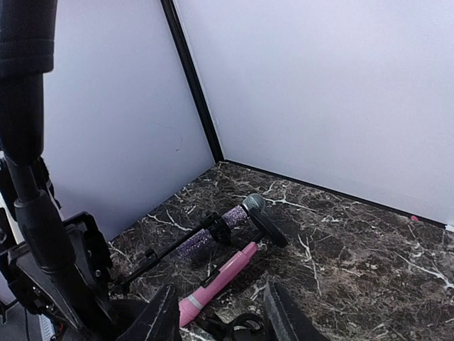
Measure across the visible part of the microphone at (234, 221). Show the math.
Physical size ≈ 24.0 cm
Endpoints: (185, 257), (264, 200)
Size in the image = √((264 - 185)² + (257 - 200)²) = 97 px
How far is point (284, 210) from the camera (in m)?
0.62
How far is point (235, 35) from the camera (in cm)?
60.6
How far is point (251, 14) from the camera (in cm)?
52.8
